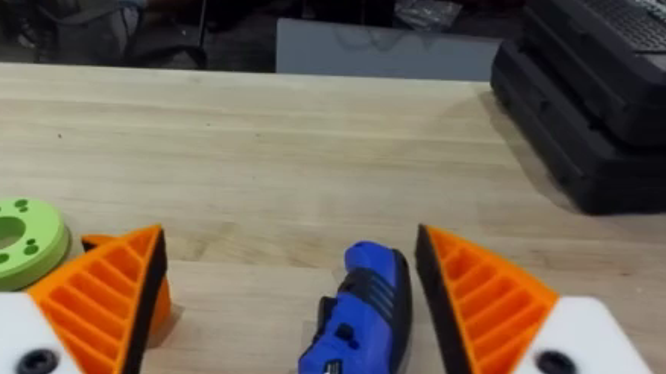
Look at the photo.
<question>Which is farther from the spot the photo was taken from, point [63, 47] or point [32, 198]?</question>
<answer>point [63, 47]</answer>
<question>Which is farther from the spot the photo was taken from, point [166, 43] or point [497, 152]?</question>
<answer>point [166, 43]</answer>
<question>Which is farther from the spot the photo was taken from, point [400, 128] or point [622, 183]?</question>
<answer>point [400, 128]</answer>
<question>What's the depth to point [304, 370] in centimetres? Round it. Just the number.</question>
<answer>29</answer>
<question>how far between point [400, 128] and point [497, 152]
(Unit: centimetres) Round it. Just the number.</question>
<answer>10</answer>
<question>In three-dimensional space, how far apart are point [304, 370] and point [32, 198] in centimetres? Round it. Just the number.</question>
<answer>30</answer>
